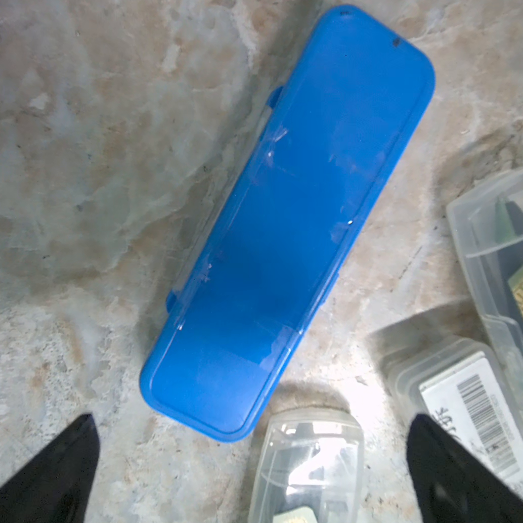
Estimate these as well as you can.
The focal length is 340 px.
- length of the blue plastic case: 17 cm
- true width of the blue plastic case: 5 cm
